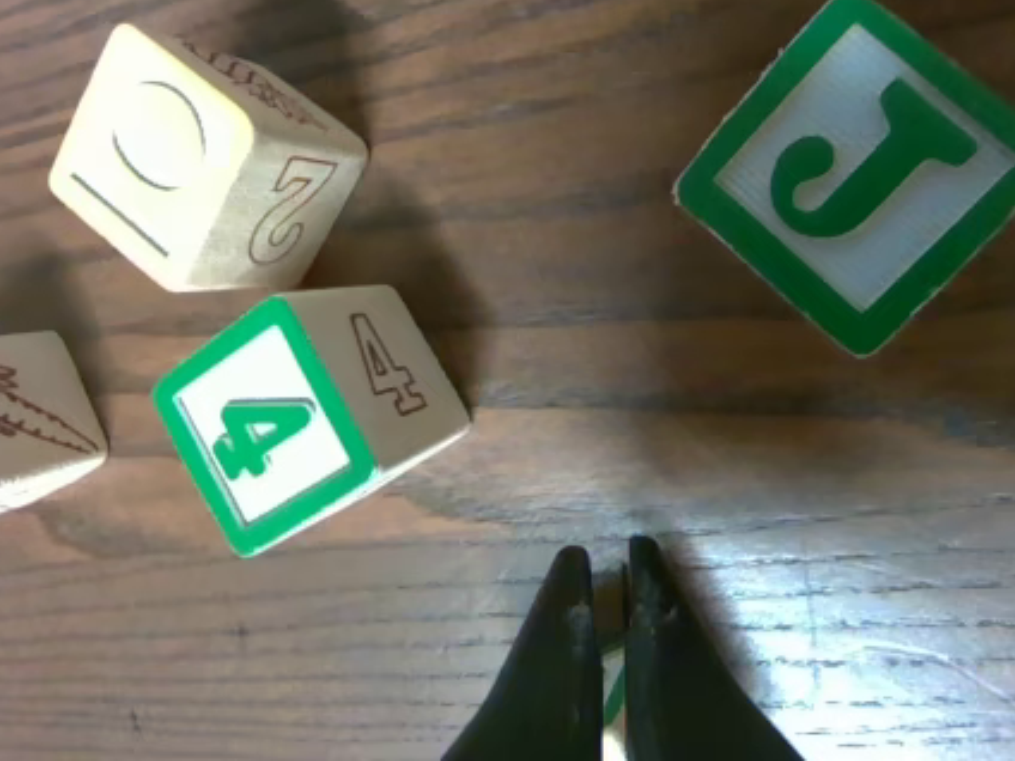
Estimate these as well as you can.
Input: The green block at (867, 166) stays put; if you carried the pale block at (207, 166) there, would you move it right or left across the image? Format: JSON
Output: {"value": "right"}
Input: Quick one: the green block at (867, 166) wider than 4 cm? Format: JSON
Output: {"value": false}
